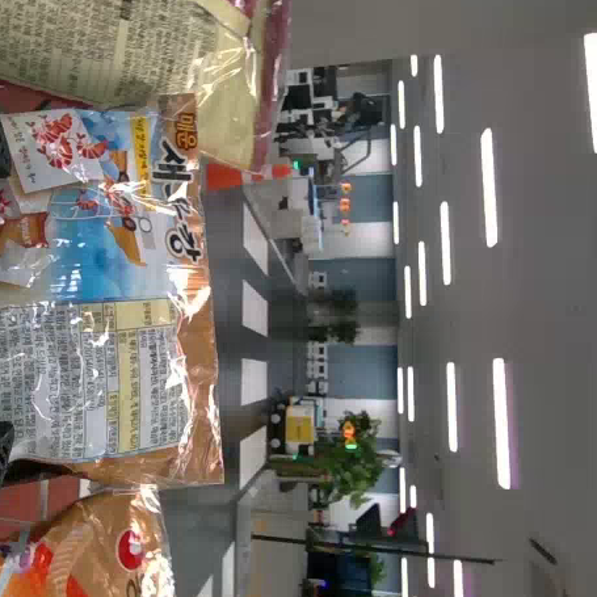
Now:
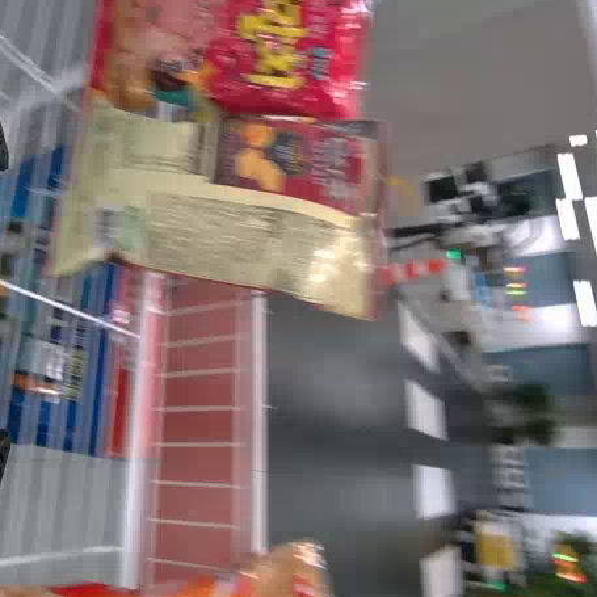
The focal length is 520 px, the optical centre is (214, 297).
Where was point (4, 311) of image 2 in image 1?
out of view
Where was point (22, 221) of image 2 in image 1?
out of view
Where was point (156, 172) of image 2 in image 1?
out of view
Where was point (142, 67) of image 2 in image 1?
out of view
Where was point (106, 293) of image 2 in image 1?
out of view
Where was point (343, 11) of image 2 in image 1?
out of view
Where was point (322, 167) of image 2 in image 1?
out of view
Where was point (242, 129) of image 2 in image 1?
out of view
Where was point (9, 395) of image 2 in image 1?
out of view
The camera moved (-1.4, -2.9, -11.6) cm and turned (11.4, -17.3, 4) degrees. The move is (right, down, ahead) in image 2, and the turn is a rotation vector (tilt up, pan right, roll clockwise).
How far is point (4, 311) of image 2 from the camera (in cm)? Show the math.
Same point in image 1: out of view, so can't triangulate
Estimated depth ≈ 41.6 cm
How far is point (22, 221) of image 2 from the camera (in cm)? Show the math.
Same point in image 1: out of view, so can't triangulate
Estimated depth ≈ 44.2 cm
